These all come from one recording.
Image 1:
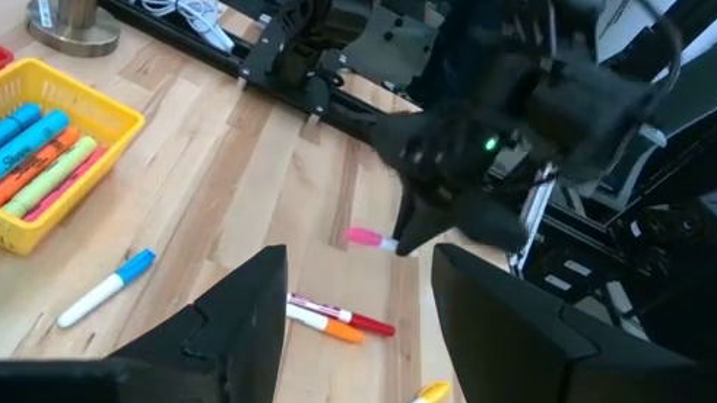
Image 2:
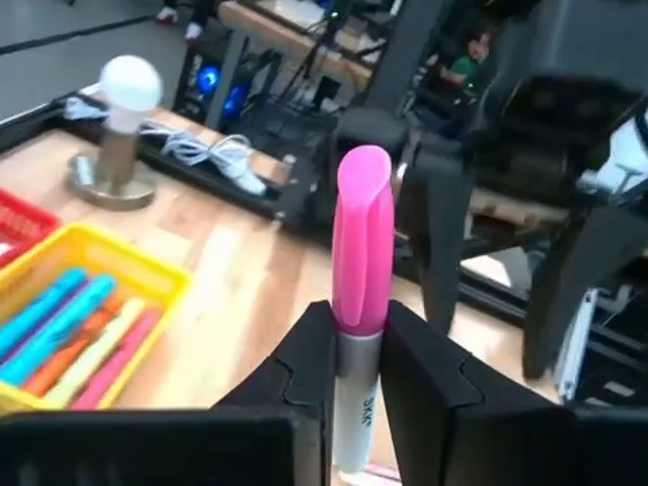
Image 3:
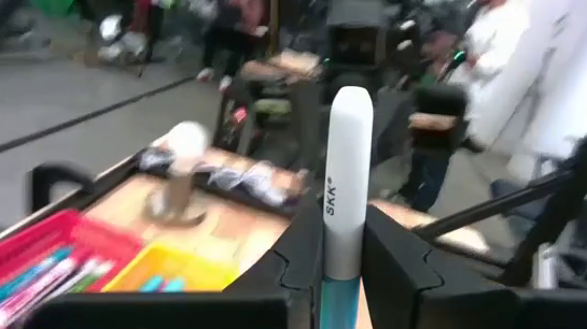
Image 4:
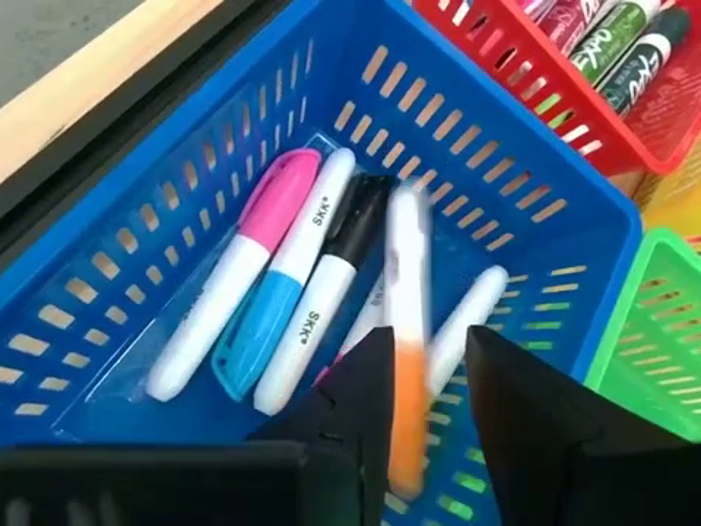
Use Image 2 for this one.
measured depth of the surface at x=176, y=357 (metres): 0.365
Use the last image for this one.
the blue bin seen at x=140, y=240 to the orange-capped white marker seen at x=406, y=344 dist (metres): 0.073
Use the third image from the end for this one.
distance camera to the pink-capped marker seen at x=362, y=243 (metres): 0.083
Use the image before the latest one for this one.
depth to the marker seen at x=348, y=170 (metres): 0.085
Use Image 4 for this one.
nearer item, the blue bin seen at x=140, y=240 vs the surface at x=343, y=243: blue bin seen at x=140, y=240
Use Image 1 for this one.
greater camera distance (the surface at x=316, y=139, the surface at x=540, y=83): surface at x=316, y=139
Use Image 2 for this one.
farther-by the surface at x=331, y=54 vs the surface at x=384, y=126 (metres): 1.486
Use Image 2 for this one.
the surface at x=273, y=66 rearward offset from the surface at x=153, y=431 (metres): 2.875
